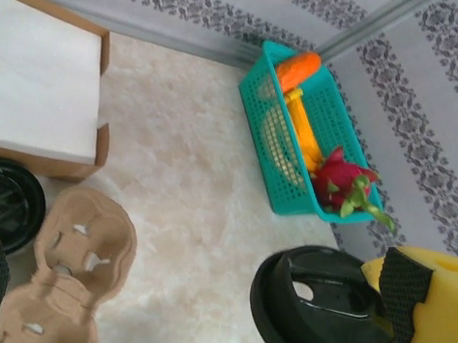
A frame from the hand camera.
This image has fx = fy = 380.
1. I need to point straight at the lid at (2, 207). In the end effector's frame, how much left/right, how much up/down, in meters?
left 0.187 m, down 0.164 m
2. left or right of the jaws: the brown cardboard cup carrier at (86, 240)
left
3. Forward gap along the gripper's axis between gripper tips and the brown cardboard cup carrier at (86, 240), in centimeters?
26.1 cm
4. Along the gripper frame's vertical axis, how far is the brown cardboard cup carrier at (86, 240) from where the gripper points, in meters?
down 0.239 m
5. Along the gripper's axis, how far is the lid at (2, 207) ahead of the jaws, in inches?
8.9 in
